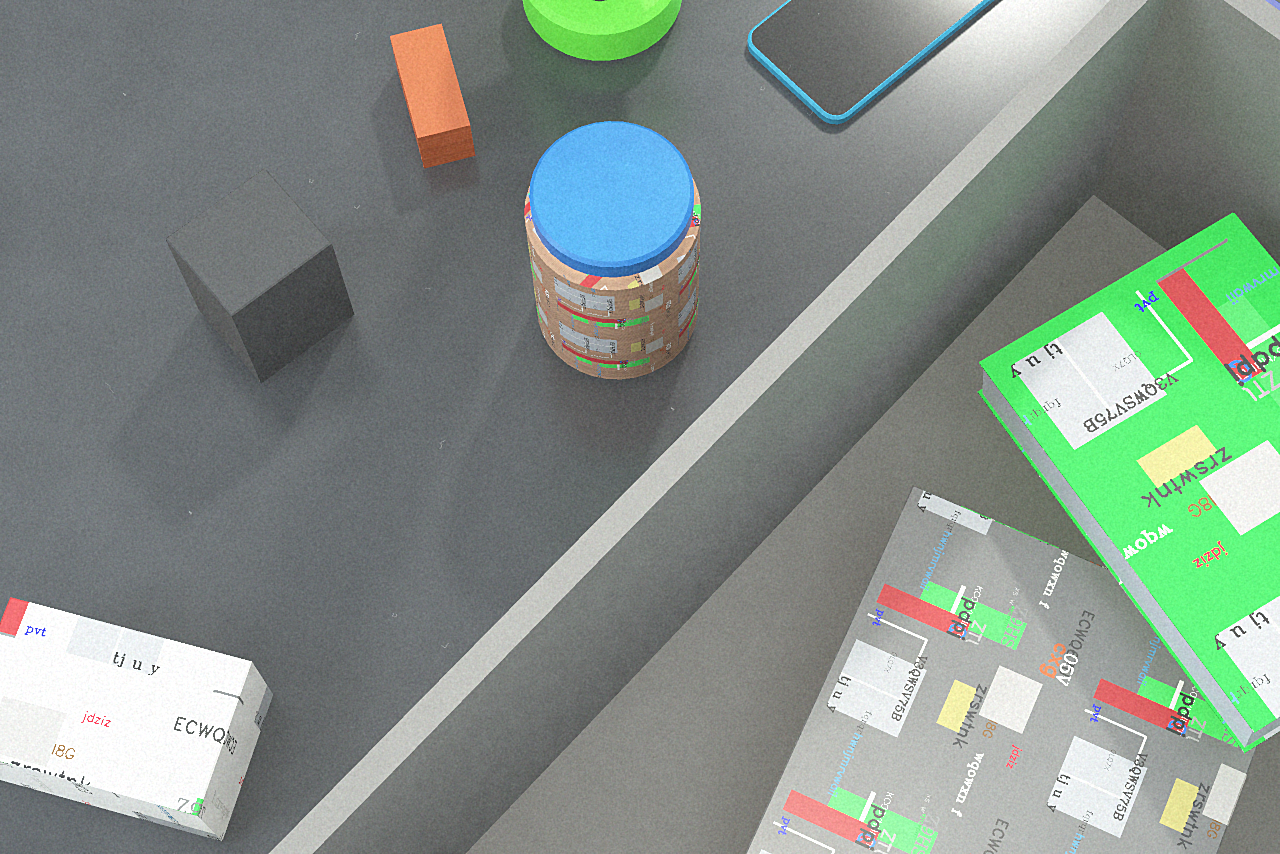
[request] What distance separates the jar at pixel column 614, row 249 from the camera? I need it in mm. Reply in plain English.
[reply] The camera is 1036 millimeters from the jar at pixel column 614, row 249.
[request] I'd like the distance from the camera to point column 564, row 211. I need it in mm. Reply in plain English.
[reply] I'd say 1044 millimeters.
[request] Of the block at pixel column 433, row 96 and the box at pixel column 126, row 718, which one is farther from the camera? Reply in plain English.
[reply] My answer is the block.
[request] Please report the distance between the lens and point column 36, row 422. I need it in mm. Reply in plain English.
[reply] Depth: 1152 millimeters.
